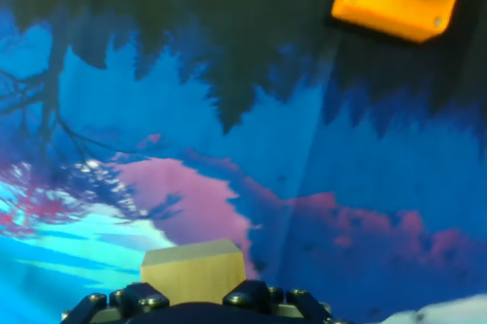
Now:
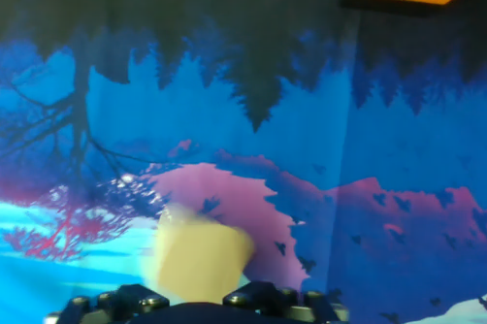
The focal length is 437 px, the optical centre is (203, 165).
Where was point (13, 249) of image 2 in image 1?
out of view
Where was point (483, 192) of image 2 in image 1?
[429, 219]
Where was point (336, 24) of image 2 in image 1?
[317, 40]
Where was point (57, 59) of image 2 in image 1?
[35, 33]
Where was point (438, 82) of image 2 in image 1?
[404, 110]
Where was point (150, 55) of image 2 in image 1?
[130, 44]
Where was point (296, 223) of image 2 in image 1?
[253, 227]
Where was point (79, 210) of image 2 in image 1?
[40, 189]
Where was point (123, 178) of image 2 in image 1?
[89, 164]
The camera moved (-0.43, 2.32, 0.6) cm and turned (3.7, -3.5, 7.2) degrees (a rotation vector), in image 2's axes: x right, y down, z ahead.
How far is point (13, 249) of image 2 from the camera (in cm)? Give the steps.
Same point in image 1: out of view, so can't triangulate
Depth by eye ≈ 38.6 cm
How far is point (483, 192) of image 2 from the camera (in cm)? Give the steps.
Same point in image 1: (429, 219)
Lens distortion: small
Without the rotation = (429, 219) rotated by (-3.7, 3.5, -7.2) degrees = (473, 218)
Shift in y = 218 - 192 = 26 px
Pixels from centre = 218 - 165 = 53 px
Depth = (focal length · move down - pixels from centre · move ahead) / shift = (437 · 2.32 - 53 · 0.6) / 26 = (1013.84 - 31.8) / 26 = 982.04 / 26 = 37.8 cm
